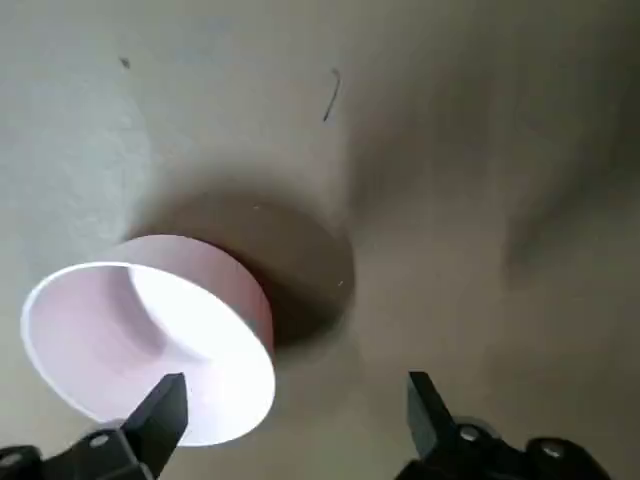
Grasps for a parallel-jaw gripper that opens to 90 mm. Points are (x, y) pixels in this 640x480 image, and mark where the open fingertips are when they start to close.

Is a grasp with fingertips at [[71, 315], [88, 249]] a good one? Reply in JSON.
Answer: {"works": false, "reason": "too_narrow"}

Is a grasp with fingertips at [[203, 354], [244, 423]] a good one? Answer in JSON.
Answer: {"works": true}

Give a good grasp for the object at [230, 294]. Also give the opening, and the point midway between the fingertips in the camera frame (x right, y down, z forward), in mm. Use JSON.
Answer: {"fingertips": [[32, 259], [123, 308]], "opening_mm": 51, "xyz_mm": [-128, 23, 203]}

